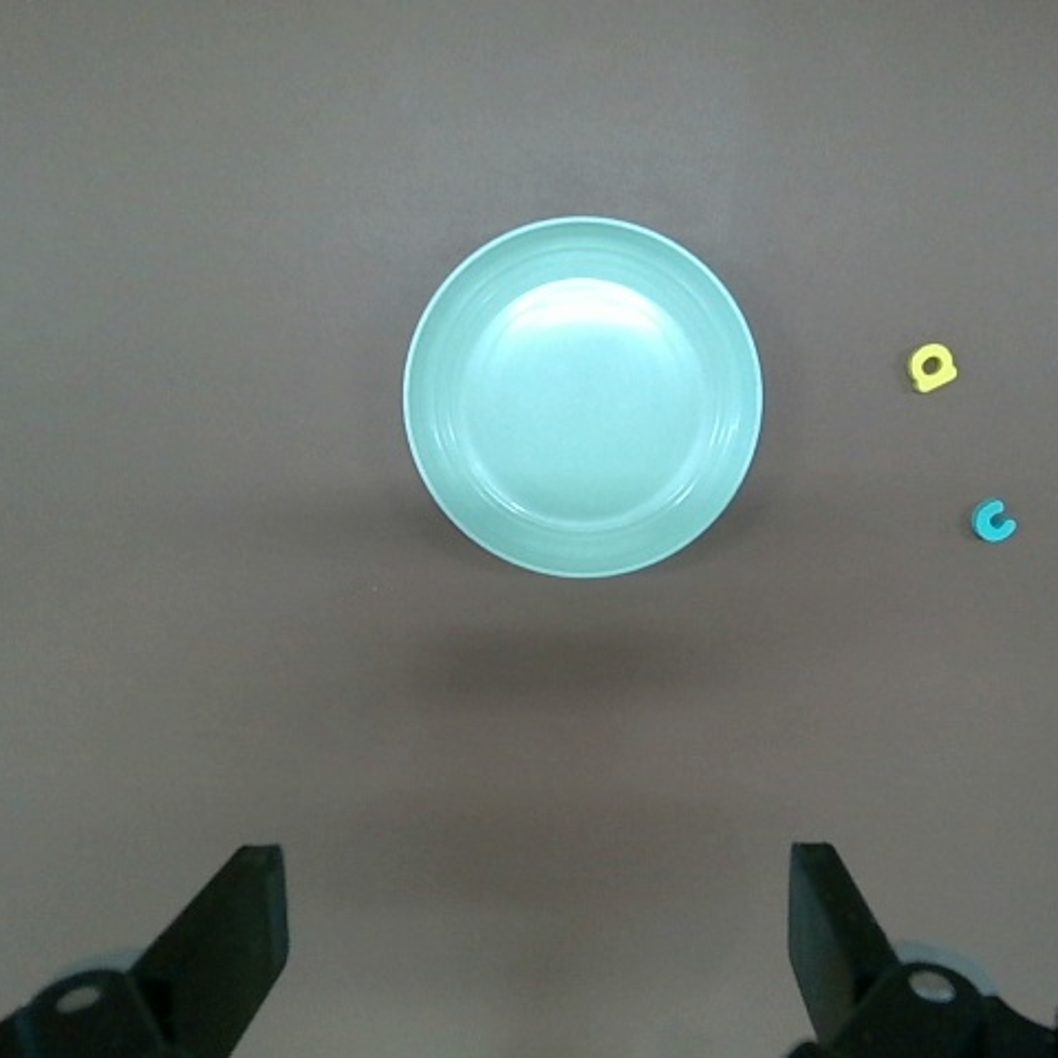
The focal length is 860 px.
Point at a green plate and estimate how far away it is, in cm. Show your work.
Position in the image: (583, 397)
Edges: (583, 219), (583, 578)
Size in pixels = 578 − 219 = 359 px
True size ≈ 19.7 cm
Depth = focal length × true size ÷ size in pixels = 860 × 19.7 ÷ 359 = 47.2 cm
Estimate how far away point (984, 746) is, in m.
0.552
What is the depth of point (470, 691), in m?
0.534
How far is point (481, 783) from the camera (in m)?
0.548
